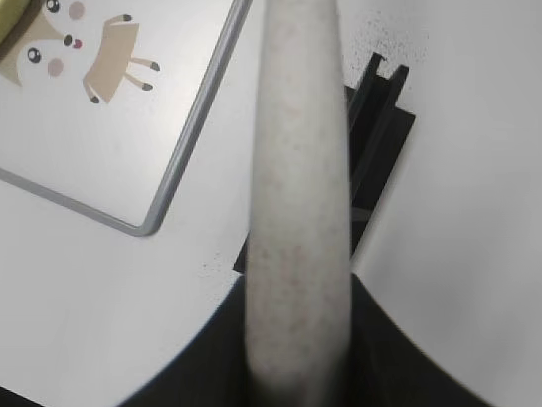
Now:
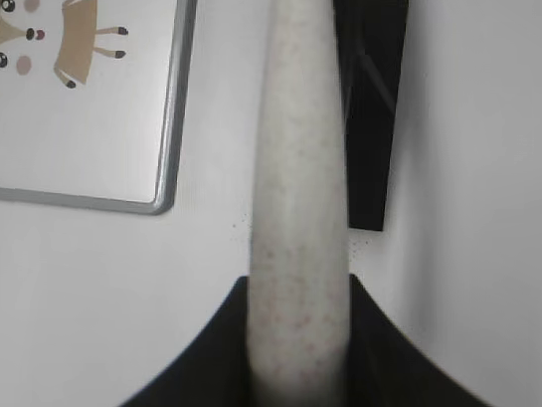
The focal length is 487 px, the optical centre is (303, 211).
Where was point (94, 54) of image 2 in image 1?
[124, 79]
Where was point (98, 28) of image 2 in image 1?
[134, 56]
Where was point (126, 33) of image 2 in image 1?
[158, 69]
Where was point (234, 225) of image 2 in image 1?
[207, 265]
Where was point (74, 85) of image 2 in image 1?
[97, 101]
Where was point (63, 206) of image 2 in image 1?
[60, 204]
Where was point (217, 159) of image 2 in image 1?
[208, 205]
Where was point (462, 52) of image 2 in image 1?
[443, 182]
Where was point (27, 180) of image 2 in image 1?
[33, 172]
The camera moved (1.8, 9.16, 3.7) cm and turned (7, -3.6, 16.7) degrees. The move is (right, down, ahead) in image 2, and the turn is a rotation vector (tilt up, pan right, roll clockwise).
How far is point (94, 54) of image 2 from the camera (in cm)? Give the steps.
Same point in image 1: (124, 79)
Lens distortion: small
With the camera's turn undone = (124, 79) rotated by (-7, 3.6, -16.7) degrees = (140, 192)
Parallax in y = 192 − 54 = 138 px
Pixels from centre = 192 − 211 = -19 px
Depth = (focal length × move down − pixels from centre × move ahead) ÷ parallax = (487 × 9.16 − (-19) × 3.7) ÷ 138 = (4460.92 − (-70.3)) ÷ 138 = 4531.22 ÷ 138 = 32.8 cm
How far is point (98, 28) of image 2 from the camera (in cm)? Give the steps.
Same point in image 1: (134, 56)
Lens distortion: small
With the camera's turn undone = (134, 56) rotated by (-7, 3.6, -16.7) degrees = (144, 169)
Parallax in y = 169 − 28 = 141 px
Pixels from centre = 169 − 211 = -42 px
Depth = (focal length × move down − pixels from centre × move ahead) ÷ parallax = (487 × 9.16 − (-42) × 3.7) ÷ 141 = (4460.92 − (-155.4)) ÷ 141 = 4616.32 ÷ 141 = 32.7 cm
